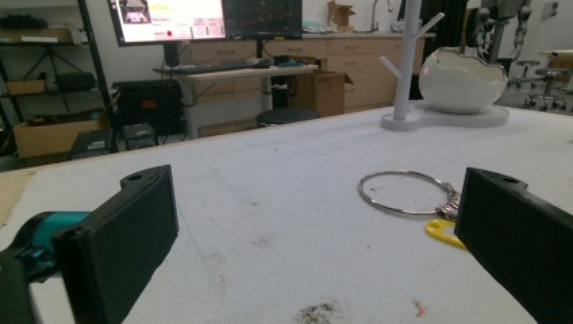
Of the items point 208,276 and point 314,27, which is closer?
point 208,276

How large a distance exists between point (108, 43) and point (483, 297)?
3.19m

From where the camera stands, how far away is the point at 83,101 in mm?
2539

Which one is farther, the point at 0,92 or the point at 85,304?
the point at 0,92

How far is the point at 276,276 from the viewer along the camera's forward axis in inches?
7.24

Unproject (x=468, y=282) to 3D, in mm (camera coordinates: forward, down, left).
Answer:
(175, 73, -109)

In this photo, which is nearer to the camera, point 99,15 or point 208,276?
point 208,276

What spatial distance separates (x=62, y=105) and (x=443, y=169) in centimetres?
307.8

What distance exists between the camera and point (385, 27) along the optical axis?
3.31 m

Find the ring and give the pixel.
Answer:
(403, 193)

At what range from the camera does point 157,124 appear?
254.7cm

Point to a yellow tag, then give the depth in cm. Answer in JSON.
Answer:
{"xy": [443, 231], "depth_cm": 21.9}

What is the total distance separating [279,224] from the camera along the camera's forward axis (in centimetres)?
23.5

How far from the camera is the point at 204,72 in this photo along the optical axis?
1.56 metres

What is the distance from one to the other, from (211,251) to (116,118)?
2643 millimetres

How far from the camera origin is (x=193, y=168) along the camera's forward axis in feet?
1.15

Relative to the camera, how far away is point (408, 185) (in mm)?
292

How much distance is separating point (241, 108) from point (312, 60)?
2.404 feet

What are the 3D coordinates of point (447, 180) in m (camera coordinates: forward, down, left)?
(0.303, 0.019, -0.167)
